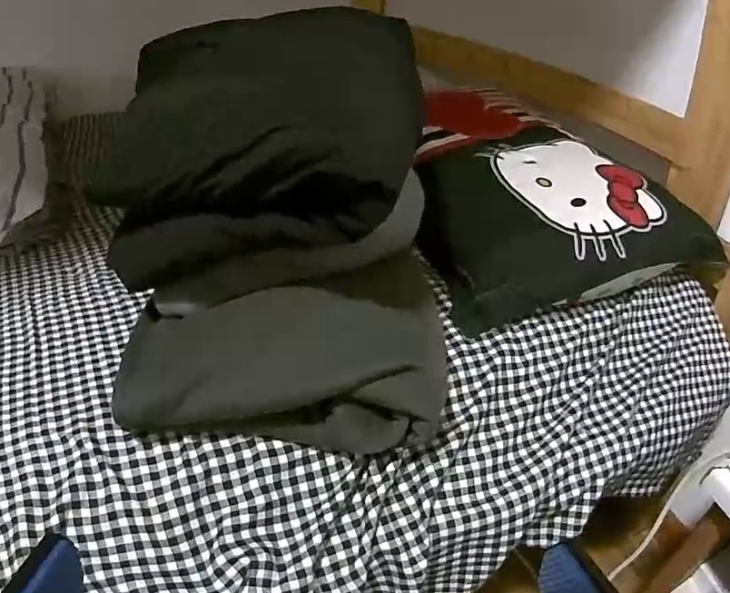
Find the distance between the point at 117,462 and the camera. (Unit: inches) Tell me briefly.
Maybe 17.8 inches.
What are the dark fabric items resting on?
A bed with a black-and-white checkered cover
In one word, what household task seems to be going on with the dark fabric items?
Folding
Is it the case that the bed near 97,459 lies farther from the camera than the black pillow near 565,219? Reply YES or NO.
NO
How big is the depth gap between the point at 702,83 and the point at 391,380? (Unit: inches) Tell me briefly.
9.3 inches more distance.
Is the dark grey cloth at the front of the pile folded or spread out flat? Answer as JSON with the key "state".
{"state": "folded"}
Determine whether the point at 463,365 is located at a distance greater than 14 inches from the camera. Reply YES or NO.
YES
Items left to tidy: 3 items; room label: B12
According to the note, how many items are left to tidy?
There are 3 items left to tidy.
